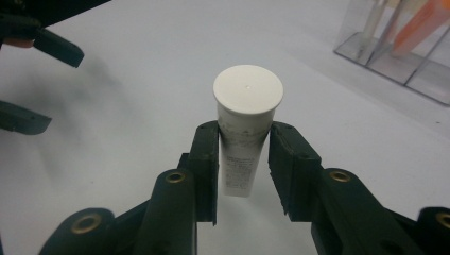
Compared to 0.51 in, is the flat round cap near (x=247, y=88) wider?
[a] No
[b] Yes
[b] Yes
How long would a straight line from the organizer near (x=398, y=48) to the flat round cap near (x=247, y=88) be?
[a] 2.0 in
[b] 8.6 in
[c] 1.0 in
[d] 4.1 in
[b] 8.6 in
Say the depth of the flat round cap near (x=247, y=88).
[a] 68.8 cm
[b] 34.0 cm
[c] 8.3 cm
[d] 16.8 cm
[c] 8.3 cm
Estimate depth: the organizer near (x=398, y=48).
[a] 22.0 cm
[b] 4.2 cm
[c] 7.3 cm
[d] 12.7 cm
[a] 22.0 cm
